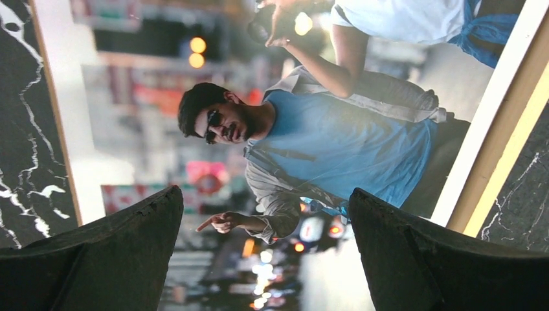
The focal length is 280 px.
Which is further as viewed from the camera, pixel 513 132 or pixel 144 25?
pixel 513 132

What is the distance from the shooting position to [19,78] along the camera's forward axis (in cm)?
16.3

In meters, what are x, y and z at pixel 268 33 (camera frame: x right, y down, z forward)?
(-0.001, -0.074, 0.166)

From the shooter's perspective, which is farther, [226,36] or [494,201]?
[494,201]

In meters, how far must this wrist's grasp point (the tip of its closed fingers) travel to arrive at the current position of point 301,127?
0.065

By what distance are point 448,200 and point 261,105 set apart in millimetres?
180

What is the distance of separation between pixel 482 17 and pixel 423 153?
9.6cm

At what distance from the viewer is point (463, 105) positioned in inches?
7.88

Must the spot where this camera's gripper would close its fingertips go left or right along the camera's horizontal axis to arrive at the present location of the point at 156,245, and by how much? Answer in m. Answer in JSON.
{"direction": "left", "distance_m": 0.044}

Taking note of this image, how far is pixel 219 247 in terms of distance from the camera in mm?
234

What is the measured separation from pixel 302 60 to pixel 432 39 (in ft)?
0.280

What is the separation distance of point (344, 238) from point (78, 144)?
21.6 cm

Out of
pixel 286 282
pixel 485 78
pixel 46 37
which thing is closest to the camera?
pixel 46 37

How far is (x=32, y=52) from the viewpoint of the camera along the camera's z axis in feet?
0.517

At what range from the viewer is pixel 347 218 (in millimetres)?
234

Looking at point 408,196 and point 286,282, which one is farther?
point 286,282

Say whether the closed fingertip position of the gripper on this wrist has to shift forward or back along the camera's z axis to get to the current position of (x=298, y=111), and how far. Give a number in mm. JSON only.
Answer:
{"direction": "forward", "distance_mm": 40}

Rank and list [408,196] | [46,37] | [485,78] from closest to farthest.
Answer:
[46,37]
[485,78]
[408,196]

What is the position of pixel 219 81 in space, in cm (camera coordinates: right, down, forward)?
(-3.1, -4.8, 17.5)

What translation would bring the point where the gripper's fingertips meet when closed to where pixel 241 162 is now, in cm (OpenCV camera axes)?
(-1.8, -1.5, 5.2)

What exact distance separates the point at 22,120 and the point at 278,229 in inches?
7.54

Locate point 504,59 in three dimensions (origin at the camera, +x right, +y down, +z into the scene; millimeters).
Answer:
(160, -67, 187)

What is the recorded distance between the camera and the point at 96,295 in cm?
7.4

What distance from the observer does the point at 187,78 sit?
0.171m

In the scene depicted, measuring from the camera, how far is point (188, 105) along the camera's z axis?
0.179 meters

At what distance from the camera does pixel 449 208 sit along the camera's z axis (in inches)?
9.42

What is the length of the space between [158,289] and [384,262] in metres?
0.092
